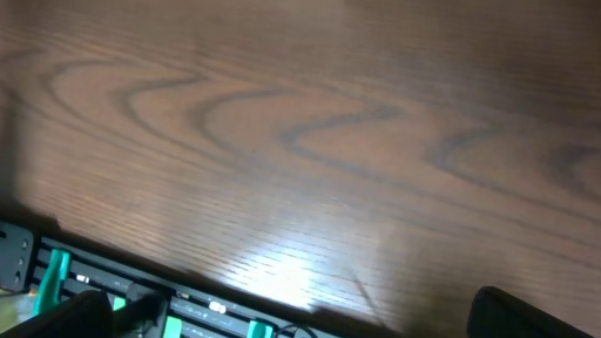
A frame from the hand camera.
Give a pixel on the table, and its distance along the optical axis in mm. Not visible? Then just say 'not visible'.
[265, 108], 375mm
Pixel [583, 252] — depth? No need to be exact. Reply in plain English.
Around 310mm.
